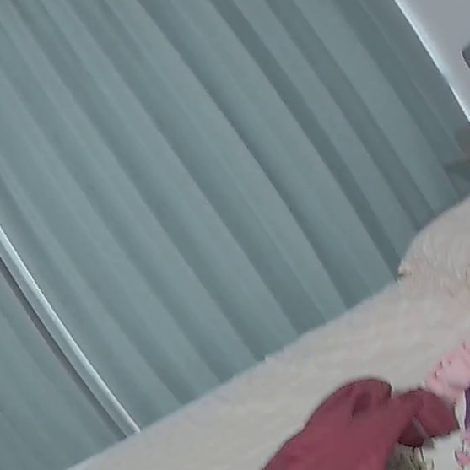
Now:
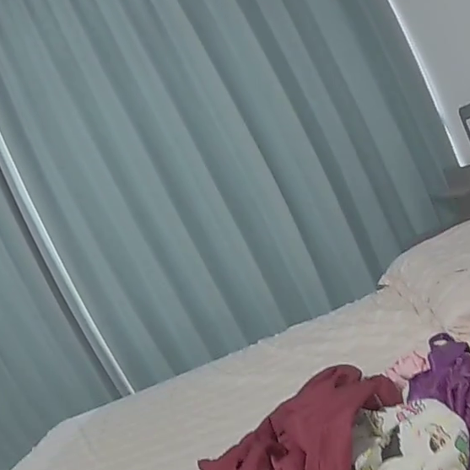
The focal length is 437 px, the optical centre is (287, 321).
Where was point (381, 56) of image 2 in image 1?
[364, 17]
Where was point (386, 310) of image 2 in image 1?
[412, 300]
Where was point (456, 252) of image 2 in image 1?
out of view
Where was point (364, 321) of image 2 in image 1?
[387, 318]
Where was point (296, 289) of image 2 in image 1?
[305, 293]
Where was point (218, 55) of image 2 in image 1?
[182, 44]
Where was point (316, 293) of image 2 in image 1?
[327, 294]
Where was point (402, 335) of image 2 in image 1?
[439, 327]
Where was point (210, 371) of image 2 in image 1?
[213, 401]
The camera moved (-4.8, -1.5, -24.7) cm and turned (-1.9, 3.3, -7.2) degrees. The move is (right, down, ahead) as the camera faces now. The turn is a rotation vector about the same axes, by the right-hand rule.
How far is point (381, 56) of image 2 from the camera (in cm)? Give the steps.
Match in image 1: (364, 17)
Lens distortion: too large to triangulate
Estimated depth ≈ 155.5 cm
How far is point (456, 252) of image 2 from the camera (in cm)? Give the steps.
Match in image 1: out of view, so can't triangulate
Estimated depth ≈ 114.6 cm
